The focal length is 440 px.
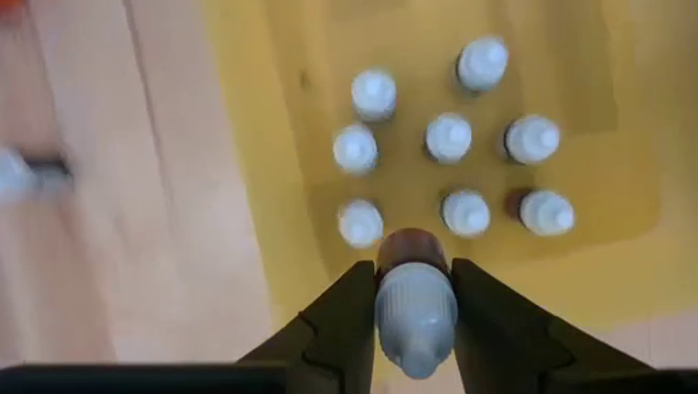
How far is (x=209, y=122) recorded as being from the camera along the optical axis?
0.22 m

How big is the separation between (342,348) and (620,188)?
0.19m

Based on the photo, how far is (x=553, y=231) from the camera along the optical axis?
173 millimetres

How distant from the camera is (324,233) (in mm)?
216

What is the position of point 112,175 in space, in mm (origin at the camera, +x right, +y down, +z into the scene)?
(-114, -10, 220)

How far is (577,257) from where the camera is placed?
0.21m

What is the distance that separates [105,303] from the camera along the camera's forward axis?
0.23m

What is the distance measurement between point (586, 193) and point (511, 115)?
0.05 metres

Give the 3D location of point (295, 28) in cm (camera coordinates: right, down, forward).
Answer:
(-2.5, -7.9, 20.9)

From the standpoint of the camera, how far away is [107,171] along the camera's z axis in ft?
0.72

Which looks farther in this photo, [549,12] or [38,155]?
[38,155]

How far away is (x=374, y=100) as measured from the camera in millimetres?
169

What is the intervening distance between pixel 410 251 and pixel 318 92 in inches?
5.13

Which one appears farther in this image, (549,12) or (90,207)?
(90,207)

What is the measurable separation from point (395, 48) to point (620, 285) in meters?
0.16

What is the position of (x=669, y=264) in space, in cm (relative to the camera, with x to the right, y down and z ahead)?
(15.8, 3.3, 20.6)

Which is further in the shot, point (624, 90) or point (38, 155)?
point (38, 155)

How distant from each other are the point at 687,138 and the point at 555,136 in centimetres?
9.1

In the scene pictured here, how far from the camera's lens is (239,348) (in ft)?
0.73

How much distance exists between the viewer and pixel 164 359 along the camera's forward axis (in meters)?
0.23

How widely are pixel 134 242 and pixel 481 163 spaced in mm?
173
